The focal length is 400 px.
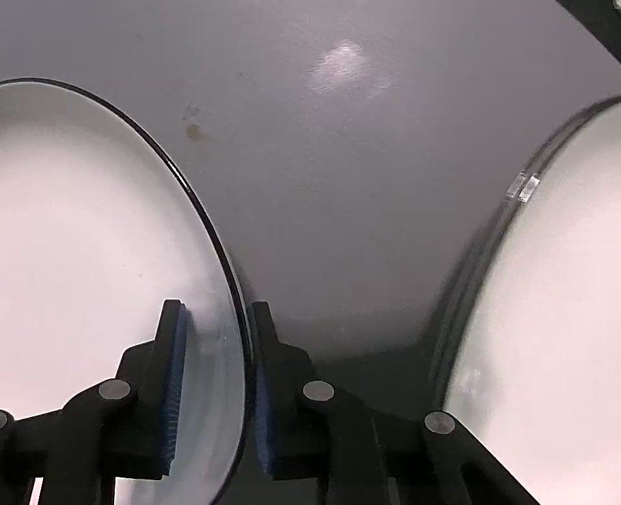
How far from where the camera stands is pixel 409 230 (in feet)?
0.452

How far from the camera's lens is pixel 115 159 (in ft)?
0.371

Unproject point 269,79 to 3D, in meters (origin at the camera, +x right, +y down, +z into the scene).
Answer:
(-0.013, -0.061, 0.133)

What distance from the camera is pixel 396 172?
0.136m

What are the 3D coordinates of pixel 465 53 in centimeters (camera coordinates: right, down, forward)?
(6.2, -7.1, 13.1)

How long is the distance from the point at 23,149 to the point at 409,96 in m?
0.140

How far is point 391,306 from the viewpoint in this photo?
140mm

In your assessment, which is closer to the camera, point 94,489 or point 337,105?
point 94,489

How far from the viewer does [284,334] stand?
0.461 feet

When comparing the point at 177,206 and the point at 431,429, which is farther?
the point at 177,206

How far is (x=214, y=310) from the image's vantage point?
0.118m

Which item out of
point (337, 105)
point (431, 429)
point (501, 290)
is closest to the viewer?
point (431, 429)

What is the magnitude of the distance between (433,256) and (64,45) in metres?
0.173

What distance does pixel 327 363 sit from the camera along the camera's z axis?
0.142m

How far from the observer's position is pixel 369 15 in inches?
5.10

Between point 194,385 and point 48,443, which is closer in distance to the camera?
point 48,443

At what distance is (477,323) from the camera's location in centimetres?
11.4

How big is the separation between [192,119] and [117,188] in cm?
3.8

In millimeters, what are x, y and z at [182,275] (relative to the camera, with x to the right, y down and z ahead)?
(-40, 8, 121)

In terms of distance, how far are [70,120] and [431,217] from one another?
5.00 inches

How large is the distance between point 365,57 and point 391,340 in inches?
3.95

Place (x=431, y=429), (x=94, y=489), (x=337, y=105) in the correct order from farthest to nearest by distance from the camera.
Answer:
(x=337, y=105) → (x=431, y=429) → (x=94, y=489)

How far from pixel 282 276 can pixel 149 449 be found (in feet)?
0.266
